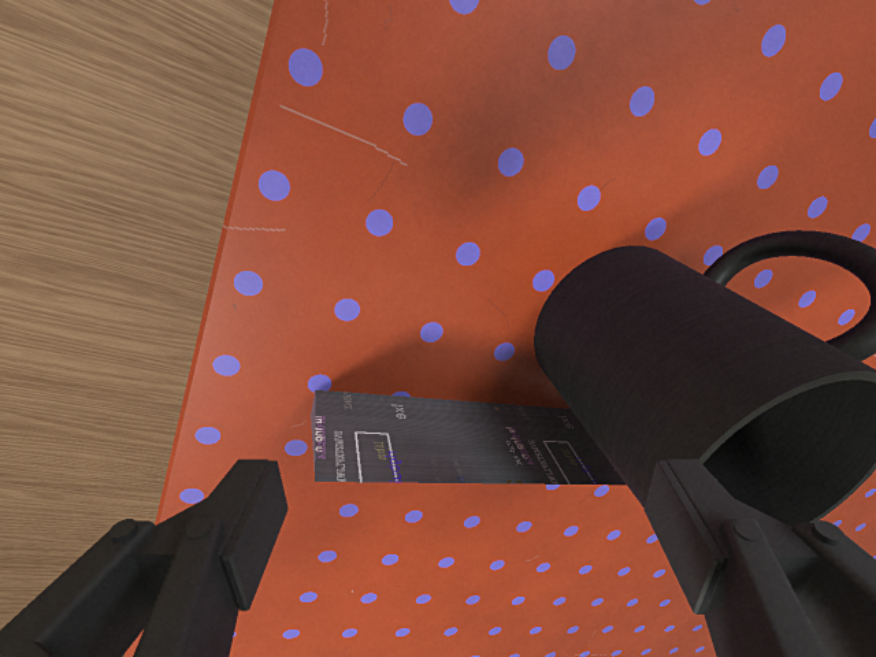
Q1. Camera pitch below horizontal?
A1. 57 degrees.

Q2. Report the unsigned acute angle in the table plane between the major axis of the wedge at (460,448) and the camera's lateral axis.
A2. 16 degrees.

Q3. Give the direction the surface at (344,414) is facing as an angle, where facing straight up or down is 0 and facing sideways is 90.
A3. 90 degrees.

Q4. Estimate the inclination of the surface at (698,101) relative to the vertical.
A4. 90 degrees.

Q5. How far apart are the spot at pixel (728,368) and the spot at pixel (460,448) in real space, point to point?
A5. 107 mm.

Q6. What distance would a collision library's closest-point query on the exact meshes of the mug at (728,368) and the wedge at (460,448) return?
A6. 13 mm.

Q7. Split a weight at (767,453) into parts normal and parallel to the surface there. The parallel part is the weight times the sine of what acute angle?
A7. 90 degrees.

